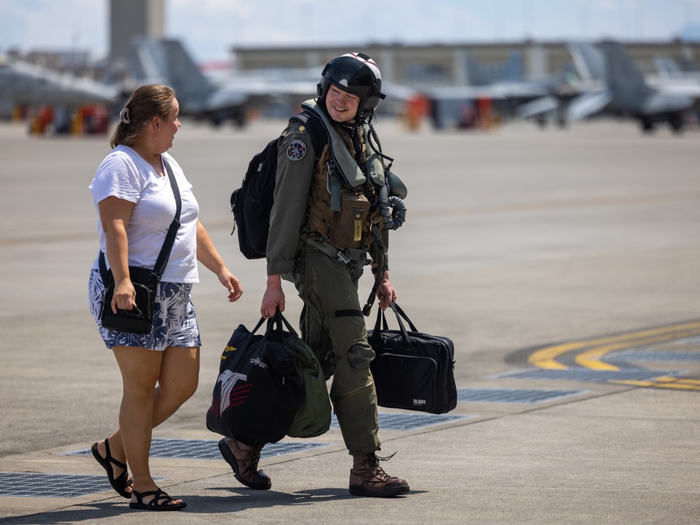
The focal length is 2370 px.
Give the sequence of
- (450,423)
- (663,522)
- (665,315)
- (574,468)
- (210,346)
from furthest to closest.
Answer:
(665,315) > (210,346) > (450,423) > (574,468) > (663,522)

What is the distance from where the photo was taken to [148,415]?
33.1ft

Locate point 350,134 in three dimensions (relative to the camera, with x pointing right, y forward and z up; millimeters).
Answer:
(0, 10773, 583)

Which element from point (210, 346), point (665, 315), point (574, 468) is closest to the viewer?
point (574, 468)

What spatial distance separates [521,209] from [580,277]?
17.4 metres

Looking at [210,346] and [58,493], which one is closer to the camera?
[58,493]

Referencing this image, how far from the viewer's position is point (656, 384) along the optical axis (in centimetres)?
1564

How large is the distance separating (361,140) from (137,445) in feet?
6.04

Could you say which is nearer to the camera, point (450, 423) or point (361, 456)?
point (361, 456)

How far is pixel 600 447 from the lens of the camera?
482 inches

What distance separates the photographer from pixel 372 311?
71.5ft

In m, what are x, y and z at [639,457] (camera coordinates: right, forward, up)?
(1.45, 11.83, -0.97)

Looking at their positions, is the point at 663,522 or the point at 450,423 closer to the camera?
the point at 663,522

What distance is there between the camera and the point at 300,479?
1106cm

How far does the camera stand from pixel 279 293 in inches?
413

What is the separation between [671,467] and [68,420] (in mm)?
3768

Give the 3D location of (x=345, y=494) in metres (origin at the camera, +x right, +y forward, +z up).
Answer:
(-0.02, 10.55, -1.03)

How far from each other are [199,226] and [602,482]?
218 cm

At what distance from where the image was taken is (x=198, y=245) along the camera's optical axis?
10806 mm

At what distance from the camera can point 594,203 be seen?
4661 cm

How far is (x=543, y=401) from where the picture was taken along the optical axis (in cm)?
1461

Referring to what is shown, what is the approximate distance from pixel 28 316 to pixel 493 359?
503 centimetres

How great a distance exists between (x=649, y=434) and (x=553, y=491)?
2.43 m
